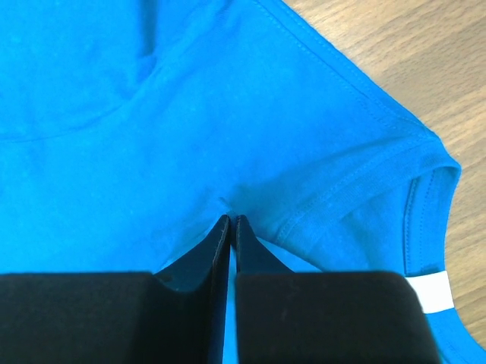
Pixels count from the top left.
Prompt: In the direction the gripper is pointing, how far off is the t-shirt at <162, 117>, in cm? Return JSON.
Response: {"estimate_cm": 5.2}

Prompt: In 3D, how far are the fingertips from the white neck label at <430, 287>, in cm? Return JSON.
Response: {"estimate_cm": 12.5}

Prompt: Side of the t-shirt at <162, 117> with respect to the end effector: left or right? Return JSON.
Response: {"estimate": "left"}

